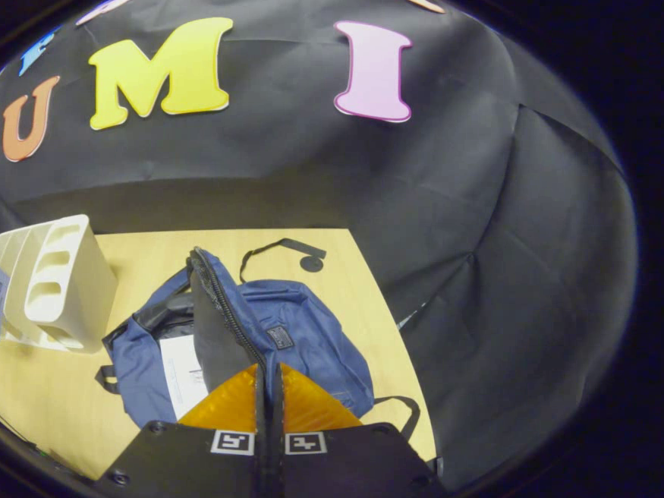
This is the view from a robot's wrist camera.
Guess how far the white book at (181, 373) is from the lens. 29.6 cm
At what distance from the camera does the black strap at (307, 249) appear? 63.7 cm
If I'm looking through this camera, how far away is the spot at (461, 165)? 57.1 cm
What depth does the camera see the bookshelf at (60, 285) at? 20.5 cm
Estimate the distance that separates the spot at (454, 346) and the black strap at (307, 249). 67.6 cm
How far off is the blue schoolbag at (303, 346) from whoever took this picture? 34.7 cm
